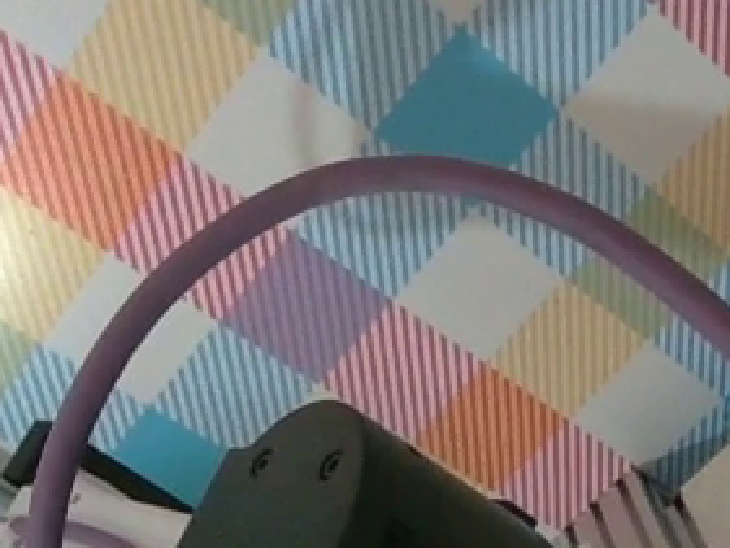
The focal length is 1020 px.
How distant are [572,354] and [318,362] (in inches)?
7.40

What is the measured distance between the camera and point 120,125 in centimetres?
66.3

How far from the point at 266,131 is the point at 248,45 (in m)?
0.056

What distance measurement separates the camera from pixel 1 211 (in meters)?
0.685

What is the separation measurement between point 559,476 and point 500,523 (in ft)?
2.044

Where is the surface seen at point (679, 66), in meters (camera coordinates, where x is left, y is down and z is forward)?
(-0.205, -0.135, 0.656)

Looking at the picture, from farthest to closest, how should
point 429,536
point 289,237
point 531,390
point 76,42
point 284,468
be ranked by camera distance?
point 531,390, point 289,237, point 76,42, point 284,468, point 429,536

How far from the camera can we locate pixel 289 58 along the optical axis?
64.7cm

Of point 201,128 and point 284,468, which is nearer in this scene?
point 284,468

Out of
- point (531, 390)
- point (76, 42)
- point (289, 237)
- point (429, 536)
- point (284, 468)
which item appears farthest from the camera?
point (531, 390)

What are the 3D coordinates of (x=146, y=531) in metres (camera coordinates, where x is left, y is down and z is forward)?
(0.080, 0.095, 0.379)

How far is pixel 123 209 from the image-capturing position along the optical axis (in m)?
0.687

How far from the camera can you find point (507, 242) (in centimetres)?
70.6

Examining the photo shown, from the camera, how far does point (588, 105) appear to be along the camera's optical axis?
665 millimetres

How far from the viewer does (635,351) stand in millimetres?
751

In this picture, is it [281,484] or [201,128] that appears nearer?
[281,484]

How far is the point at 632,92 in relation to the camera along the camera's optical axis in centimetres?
66.3

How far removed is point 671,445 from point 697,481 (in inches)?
2.68

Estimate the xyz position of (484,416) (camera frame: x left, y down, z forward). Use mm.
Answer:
(-92, 109, 771)

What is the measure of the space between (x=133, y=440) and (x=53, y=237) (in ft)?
0.549

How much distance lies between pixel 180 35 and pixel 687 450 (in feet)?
1.619

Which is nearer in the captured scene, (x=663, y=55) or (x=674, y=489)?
(x=663, y=55)

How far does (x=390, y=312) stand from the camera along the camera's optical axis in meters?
0.727
